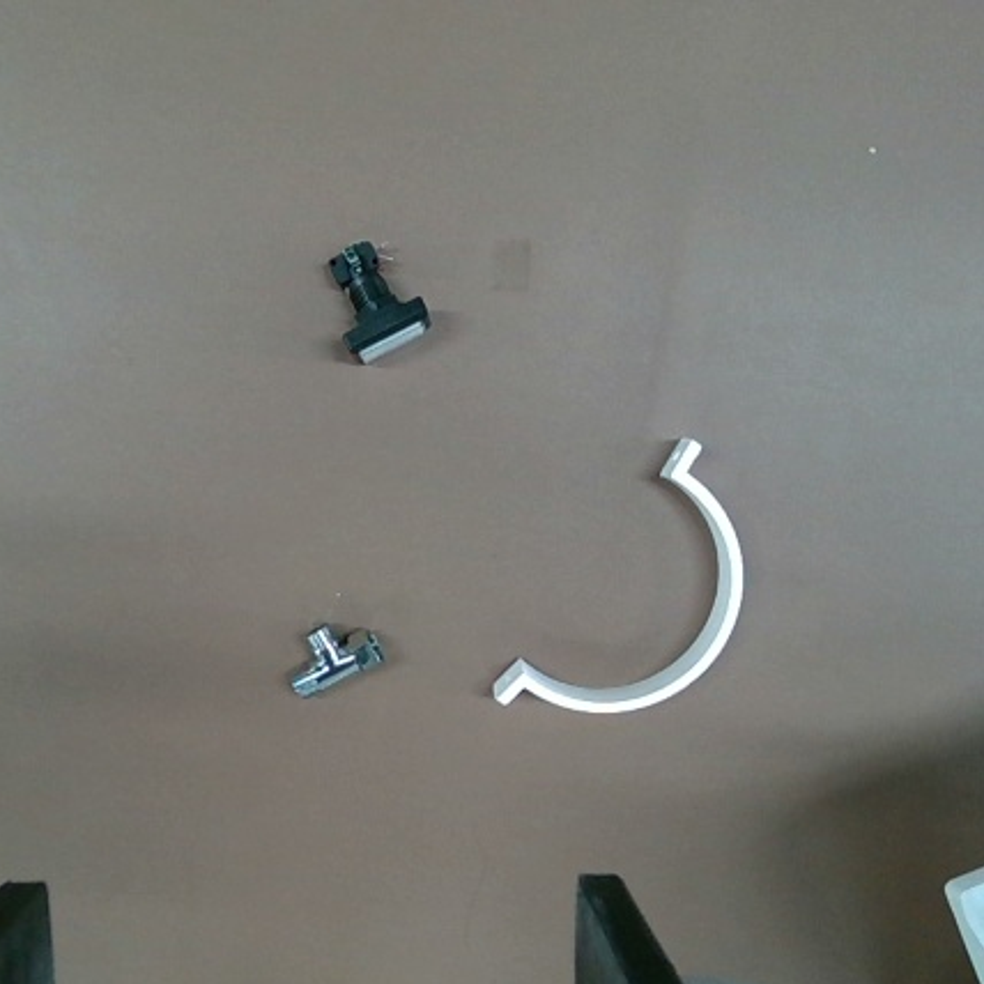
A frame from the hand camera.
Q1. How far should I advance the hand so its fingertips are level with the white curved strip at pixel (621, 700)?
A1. 38.3 centimetres.

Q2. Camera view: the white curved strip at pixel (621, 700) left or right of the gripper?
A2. Right.

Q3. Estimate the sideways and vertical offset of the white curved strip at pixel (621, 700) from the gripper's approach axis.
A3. Right: 16.2 centimetres, down: 5.7 centimetres.

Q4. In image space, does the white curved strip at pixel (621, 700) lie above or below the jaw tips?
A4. Above.

